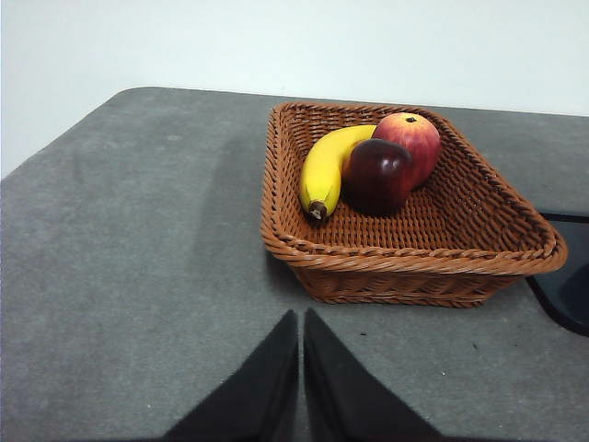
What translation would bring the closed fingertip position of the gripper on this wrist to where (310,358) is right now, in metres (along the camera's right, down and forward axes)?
(0.001, 0.003, -0.023)

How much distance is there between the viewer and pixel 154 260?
1.077 feet

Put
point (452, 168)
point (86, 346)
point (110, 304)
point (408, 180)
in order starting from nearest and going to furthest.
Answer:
1. point (86, 346)
2. point (110, 304)
3. point (408, 180)
4. point (452, 168)

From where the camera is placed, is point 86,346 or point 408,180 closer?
point 86,346

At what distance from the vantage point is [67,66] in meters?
0.678

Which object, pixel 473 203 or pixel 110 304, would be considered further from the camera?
pixel 473 203

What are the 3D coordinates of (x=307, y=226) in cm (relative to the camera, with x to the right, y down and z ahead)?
(0.5, 0.4, 36.0)

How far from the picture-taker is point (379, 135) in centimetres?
40.7

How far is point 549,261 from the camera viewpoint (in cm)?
25.5

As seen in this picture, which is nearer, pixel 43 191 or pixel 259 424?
pixel 259 424

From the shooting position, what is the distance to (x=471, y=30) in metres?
0.665

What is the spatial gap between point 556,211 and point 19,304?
0.473 metres

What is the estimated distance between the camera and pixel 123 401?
227 mm

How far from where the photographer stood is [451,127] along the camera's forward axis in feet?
1.475

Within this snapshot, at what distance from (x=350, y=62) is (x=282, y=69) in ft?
0.368

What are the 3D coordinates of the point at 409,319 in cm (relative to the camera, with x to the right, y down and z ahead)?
(7.6, 6.9, 29.3)

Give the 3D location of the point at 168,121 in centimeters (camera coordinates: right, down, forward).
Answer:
(-18.6, -14.1, 58.7)

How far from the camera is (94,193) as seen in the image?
40.6 centimetres

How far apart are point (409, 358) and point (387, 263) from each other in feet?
0.217

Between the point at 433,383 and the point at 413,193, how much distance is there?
0.716ft

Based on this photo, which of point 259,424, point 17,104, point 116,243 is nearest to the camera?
point 259,424

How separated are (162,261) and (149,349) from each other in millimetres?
88

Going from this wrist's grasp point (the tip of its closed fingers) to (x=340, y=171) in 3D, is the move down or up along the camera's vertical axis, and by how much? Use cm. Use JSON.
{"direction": "up", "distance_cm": 7.5}

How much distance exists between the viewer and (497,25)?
0.660 m

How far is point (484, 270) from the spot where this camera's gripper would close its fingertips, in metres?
0.164

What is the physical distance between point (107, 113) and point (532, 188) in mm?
564

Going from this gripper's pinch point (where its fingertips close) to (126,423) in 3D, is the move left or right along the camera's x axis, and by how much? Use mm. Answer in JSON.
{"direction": "left", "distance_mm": 91}
